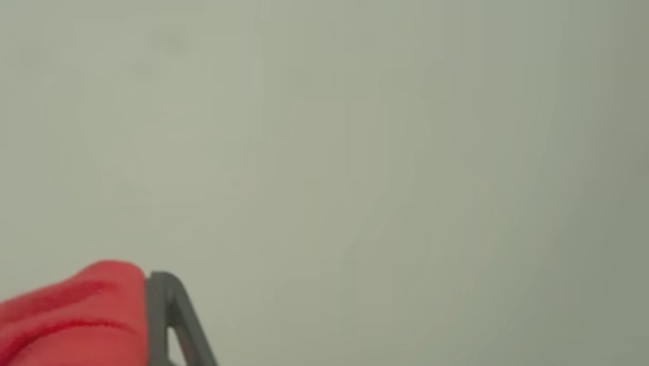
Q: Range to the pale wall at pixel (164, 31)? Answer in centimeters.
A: 37.5 centimeters.
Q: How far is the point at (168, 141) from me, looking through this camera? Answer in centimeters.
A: 39.8 centimeters.
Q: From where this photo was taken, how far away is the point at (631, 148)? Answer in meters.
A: 0.532 meters.
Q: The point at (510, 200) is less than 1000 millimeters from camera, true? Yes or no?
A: Yes.
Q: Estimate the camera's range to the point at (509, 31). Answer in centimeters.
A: 46.5 centimeters.
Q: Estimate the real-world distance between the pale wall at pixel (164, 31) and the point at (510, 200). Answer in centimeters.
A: 29.4 centimeters.
